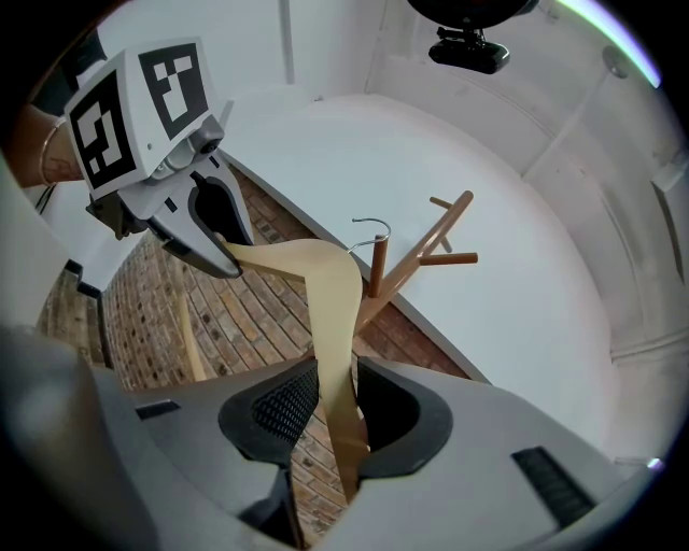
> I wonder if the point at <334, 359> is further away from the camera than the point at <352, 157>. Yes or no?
No.
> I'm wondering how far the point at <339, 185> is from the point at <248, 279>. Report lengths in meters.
A straight line from the point at <248, 279> to the point at <339, 185> would be 0.490 meters long.
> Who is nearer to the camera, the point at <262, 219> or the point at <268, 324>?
Of the point at <262, 219> and the point at <268, 324>, the shallower in depth is the point at <268, 324>.
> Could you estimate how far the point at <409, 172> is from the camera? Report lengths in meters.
The point at <409, 172> lies at roughly 0.608 meters from the camera.
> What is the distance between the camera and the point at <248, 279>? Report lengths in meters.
As far as I can tell, the point at <248, 279> is 0.564 meters from the camera.
